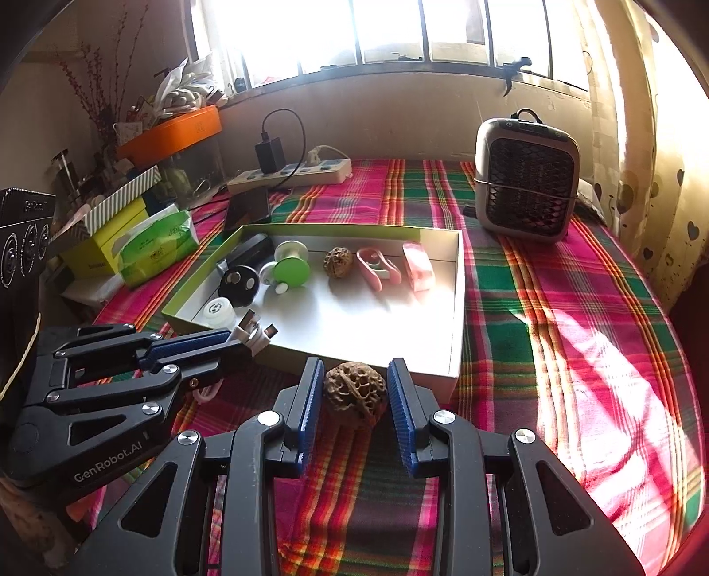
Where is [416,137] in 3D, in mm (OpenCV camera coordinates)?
(137, -343, 501)

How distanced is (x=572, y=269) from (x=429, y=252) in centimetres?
16.8

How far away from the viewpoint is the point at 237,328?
139 millimetres

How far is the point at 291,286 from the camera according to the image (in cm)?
25.1

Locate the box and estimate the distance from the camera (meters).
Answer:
(458,310), 0.176 meters

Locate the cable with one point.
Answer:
[252,334]

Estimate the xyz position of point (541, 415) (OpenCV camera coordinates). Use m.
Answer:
(0.124, 0.077, 0.135)

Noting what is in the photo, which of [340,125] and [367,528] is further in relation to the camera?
[340,125]

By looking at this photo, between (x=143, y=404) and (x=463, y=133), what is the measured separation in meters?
0.63

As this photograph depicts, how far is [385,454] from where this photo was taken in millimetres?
140

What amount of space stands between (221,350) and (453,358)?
0.12 m

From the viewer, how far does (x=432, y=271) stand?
0.21 m

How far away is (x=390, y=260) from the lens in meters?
0.26

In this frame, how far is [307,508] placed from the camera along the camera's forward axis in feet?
0.39

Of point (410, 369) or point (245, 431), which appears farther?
point (410, 369)

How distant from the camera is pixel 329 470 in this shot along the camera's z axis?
137 millimetres

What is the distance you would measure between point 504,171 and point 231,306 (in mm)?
295

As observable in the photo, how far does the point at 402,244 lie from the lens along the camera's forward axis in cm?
25.5

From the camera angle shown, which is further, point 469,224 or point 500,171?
point 469,224
